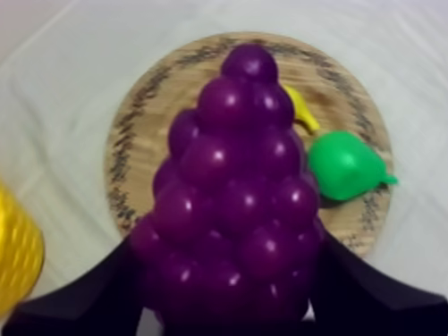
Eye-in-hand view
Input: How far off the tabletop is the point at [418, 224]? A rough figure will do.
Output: 0 millimetres.
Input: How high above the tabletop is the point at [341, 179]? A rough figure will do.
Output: 54 millimetres.
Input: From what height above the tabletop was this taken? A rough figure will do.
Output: 368 millimetres.
